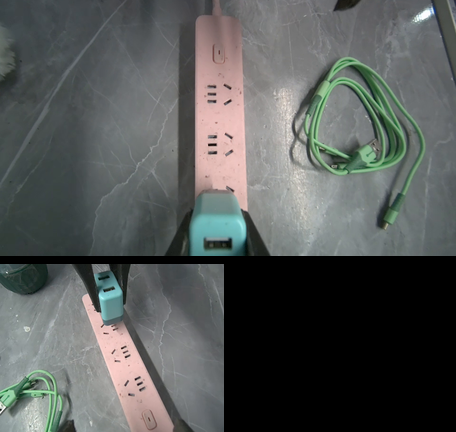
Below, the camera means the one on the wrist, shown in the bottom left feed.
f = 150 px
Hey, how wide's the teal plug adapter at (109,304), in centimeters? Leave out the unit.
2.5
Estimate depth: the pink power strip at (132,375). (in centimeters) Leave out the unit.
17.6
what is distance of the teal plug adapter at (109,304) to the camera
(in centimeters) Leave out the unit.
15.6
